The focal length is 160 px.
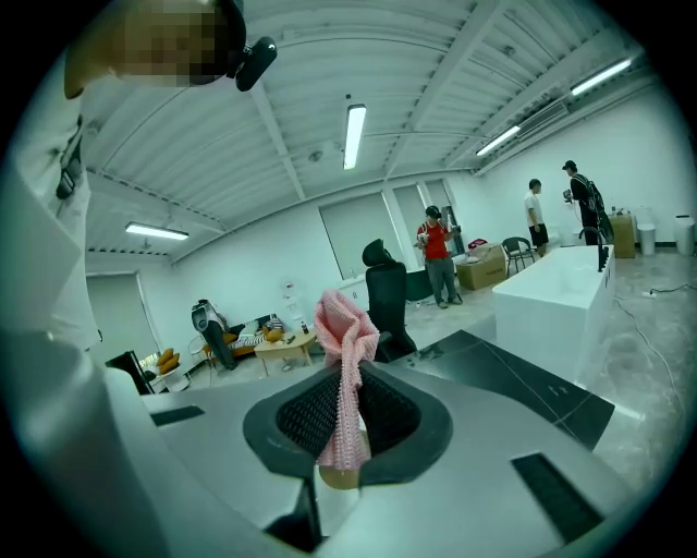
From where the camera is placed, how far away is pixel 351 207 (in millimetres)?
3651

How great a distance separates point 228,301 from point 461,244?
20.043 feet

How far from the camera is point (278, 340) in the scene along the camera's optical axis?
6.781 ft

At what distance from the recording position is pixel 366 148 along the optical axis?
248.8cm

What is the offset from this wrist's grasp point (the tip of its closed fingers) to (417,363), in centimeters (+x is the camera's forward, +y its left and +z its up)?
(32.1, -19.5, -18.8)

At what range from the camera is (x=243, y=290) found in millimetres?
3250

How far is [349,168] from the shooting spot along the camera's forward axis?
94.71 inches

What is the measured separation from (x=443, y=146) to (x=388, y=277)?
4.013 m

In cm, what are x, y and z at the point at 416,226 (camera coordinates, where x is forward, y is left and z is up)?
(392.8, -163.8, 138.0)

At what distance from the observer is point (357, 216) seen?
3680 mm

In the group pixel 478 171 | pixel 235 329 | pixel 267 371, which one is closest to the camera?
pixel 267 371

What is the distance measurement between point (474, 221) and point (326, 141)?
4.384 metres

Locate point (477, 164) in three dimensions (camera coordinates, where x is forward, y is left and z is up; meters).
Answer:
(3.669, -3.829, 3.557)

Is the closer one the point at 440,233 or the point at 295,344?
the point at 295,344

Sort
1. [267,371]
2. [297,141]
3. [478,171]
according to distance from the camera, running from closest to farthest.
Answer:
[297,141] < [267,371] < [478,171]

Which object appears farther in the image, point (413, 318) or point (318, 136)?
point (413, 318)

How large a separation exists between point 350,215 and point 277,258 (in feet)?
6.267

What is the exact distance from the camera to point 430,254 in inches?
95.12

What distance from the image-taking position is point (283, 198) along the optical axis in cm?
317.3

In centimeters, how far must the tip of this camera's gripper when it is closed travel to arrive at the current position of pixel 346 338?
1.4

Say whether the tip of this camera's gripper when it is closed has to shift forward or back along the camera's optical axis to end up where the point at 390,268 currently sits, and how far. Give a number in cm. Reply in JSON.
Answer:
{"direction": "forward", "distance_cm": 96.4}

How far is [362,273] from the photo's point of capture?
12.140 ft

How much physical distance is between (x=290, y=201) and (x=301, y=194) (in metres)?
0.343

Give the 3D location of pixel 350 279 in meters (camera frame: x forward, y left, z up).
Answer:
(3.404, 0.046, 0.012)

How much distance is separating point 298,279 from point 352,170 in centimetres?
259.8

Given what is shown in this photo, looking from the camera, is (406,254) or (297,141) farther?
(406,254)

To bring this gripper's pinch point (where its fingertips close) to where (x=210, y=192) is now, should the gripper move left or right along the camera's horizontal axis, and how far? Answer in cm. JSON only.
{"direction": "left", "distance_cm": 226.3}
